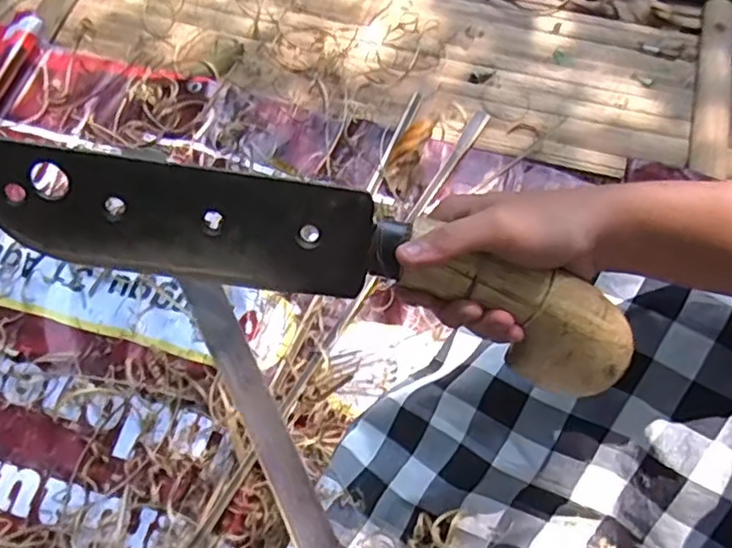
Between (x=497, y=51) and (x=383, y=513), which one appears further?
(x=497, y=51)

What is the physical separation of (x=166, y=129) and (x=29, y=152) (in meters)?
0.463

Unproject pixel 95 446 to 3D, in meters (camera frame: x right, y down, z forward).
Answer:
(-0.258, 0.165, 0.623)

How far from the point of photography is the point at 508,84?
0.796m

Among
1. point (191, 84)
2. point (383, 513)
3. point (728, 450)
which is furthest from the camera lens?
point (191, 84)

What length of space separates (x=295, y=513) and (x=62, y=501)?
14.08 inches

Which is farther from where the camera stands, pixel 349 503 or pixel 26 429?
pixel 26 429

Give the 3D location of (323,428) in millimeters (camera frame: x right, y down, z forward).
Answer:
(-40, 147, 609)

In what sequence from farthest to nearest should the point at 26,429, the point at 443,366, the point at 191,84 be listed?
the point at 191,84, the point at 26,429, the point at 443,366

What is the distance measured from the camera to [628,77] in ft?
2.591

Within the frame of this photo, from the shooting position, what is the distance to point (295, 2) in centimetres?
87.0

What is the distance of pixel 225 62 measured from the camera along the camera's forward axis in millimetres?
824

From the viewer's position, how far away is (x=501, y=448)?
1.497 feet

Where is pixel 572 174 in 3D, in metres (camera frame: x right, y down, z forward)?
(0.239, -0.115, 0.730)

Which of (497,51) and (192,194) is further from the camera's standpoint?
(497,51)

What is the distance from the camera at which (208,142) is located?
763 millimetres

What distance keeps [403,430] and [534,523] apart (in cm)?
11.9

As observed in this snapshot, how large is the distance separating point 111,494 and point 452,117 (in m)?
0.548

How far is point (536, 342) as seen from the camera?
36.6 centimetres

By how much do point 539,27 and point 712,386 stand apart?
1.933 ft

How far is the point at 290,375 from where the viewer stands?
24.79 inches

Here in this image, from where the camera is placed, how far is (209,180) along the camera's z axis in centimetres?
34.1

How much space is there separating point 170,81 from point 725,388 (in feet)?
2.275
